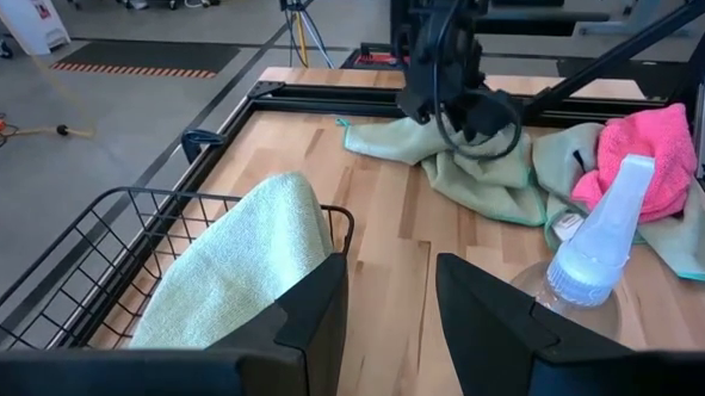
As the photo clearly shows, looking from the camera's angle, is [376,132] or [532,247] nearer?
[532,247]

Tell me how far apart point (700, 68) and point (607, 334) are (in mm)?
561

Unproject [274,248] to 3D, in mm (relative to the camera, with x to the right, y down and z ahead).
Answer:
(-71, 46, 353)

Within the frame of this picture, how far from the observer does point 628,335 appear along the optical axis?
1.286 feet

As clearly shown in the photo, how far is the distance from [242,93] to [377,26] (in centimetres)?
123.2

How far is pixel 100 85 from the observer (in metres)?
2.781

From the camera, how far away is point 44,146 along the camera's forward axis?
2263mm

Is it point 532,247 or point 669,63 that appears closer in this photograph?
point 532,247

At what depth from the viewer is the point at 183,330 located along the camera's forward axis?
1.050ft

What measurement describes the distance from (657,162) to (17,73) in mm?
3983

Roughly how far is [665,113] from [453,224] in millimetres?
320

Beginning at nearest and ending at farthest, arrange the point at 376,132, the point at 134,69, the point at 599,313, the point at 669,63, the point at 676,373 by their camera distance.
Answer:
the point at 676,373
the point at 599,313
the point at 376,132
the point at 669,63
the point at 134,69

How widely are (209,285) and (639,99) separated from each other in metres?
0.759

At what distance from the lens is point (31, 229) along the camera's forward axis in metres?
1.770

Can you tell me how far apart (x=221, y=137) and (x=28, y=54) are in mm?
3709

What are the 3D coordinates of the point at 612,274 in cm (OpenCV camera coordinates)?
(12.7, 3.8, 18.6)

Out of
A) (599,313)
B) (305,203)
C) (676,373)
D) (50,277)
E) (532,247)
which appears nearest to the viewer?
(676,373)

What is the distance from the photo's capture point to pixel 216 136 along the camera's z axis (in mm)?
658

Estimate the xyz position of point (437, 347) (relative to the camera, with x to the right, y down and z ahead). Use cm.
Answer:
(8.9, 15.7, 40.1)

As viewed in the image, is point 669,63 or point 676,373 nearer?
point 676,373

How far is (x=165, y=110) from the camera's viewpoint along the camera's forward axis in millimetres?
2481

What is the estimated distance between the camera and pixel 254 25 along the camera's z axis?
11.227ft

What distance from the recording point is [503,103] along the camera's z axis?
45.6cm
